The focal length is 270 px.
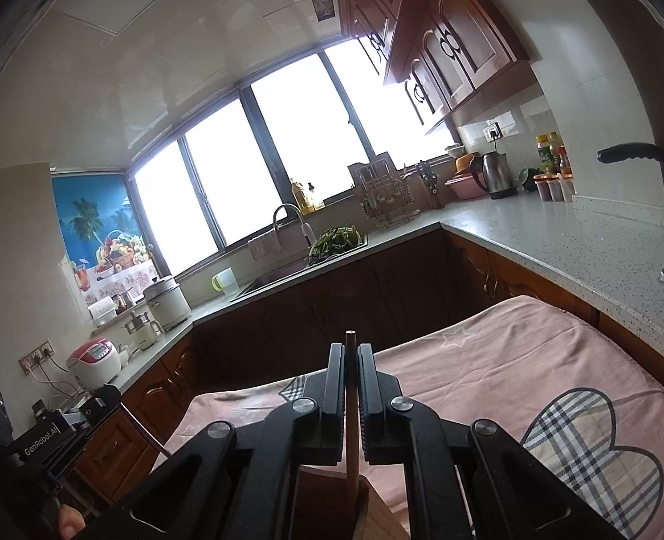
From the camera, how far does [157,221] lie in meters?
2.123

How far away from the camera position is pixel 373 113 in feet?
5.760

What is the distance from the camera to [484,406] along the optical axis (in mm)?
269

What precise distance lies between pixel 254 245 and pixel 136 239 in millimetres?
1209

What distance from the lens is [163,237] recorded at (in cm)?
215.5

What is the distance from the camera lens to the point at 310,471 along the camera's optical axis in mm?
131

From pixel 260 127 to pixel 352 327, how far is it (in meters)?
1.601

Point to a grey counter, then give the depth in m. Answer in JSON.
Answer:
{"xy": [564, 241], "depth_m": 0.432}

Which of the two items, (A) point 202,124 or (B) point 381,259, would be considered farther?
(A) point 202,124

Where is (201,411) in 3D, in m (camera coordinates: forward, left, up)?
(0.522, 0.307, -0.323)

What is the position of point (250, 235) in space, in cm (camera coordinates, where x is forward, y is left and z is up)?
(202.2, 62.2, 26.1)

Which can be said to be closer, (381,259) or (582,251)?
(582,251)

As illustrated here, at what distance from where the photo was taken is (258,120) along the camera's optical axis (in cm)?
183.1

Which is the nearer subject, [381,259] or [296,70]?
[381,259]

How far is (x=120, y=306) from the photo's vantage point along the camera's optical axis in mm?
1485

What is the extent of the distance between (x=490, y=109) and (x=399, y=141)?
29.86 inches

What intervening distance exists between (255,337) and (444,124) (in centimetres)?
186.9

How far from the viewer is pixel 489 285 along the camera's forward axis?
774 mm
